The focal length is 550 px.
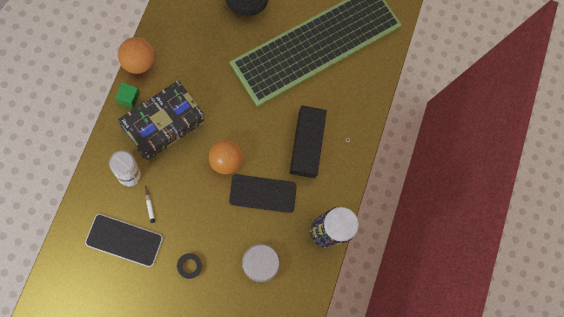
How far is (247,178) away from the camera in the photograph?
127.9 cm

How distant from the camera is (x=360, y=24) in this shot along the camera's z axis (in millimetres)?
1410

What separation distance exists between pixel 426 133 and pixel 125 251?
1178mm

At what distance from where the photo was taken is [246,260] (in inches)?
47.50

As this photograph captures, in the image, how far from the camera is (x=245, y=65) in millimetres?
1341

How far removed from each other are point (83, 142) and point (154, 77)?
68.1 centimetres

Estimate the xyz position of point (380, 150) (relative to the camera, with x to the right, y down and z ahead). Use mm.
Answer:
(356, -29, 2021)

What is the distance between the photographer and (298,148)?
1.28 m

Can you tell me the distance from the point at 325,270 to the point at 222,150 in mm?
363

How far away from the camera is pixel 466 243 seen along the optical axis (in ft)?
4.39

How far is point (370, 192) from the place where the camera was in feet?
6.48

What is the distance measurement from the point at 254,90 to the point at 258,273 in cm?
43.7

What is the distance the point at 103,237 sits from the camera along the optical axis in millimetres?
1196

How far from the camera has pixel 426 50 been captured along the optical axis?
214.7 centimetres

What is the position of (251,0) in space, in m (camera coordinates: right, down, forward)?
(-0.077, -0.388, 1.360)

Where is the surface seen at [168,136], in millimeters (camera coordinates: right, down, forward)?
(-255, -50, 1217)
